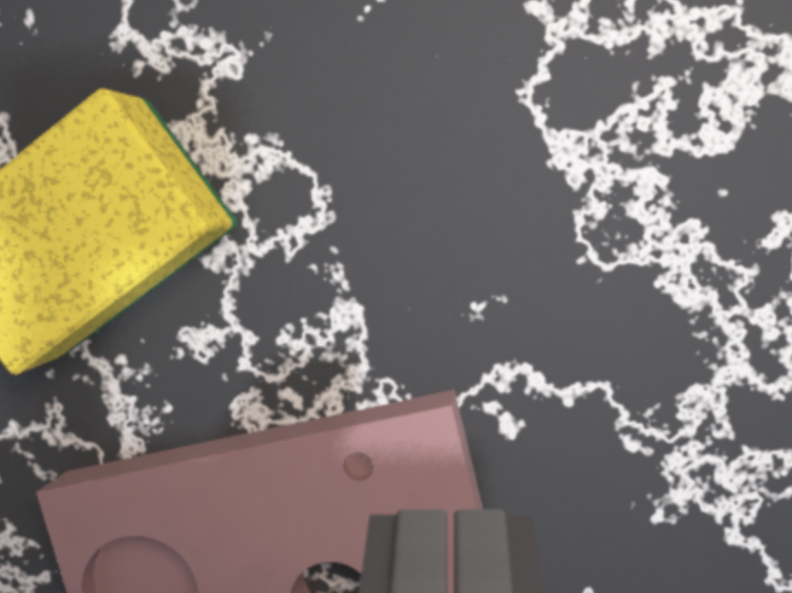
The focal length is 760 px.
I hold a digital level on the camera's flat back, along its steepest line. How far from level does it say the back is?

~11°

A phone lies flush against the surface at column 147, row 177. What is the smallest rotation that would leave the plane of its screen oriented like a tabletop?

~0°

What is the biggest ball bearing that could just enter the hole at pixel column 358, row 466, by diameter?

~1.2 cm

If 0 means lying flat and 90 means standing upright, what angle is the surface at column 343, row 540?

~0°

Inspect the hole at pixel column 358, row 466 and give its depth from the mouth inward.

~0.5 cm

